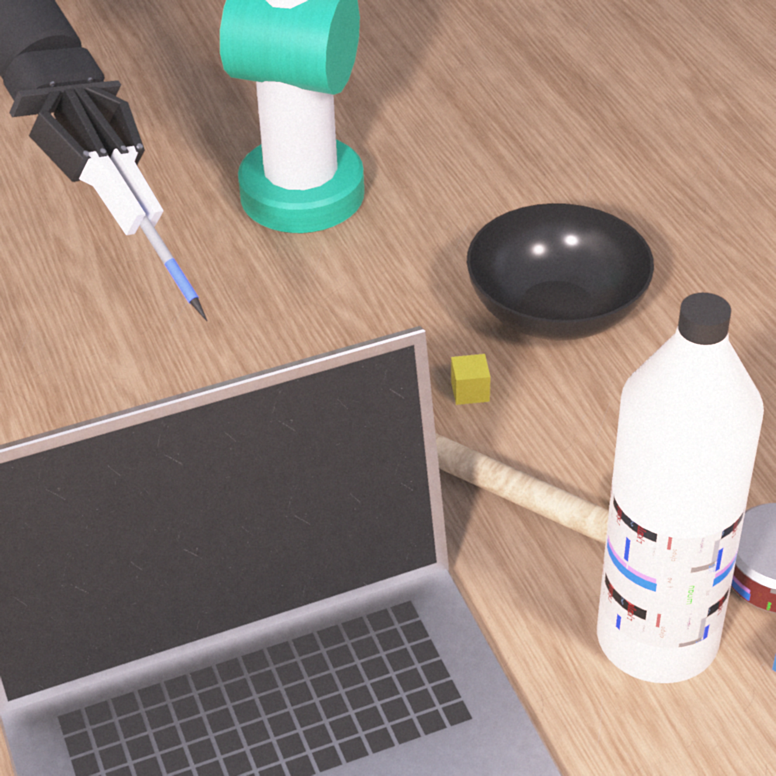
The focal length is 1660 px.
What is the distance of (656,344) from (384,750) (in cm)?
47.4

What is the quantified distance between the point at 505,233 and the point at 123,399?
0.368 m

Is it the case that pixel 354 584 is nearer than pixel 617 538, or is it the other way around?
pixel 617 538

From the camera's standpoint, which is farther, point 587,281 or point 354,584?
point 587,281

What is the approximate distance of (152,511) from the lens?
3.639 feet

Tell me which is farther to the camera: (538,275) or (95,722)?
(538,275)

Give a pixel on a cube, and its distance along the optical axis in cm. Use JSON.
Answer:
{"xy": [470, 379], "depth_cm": 135.3}

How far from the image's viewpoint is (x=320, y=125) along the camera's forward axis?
1.492 m

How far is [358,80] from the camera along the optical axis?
1.721 meters

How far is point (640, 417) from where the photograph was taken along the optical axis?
101.8cm

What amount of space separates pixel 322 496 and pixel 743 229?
0.574 metres

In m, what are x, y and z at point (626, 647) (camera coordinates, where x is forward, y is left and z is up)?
(1.155, -0.166, -0.181)

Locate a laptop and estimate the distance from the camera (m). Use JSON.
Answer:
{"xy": [249, 587], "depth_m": 1.171}

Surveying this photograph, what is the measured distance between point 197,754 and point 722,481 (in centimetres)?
39.6

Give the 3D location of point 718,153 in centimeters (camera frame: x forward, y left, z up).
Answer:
(161.6, -32.3, 22.9)

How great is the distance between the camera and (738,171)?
159.3 cm

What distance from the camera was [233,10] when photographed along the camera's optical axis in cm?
142.2

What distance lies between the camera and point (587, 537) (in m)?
1.265

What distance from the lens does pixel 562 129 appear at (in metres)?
1.650
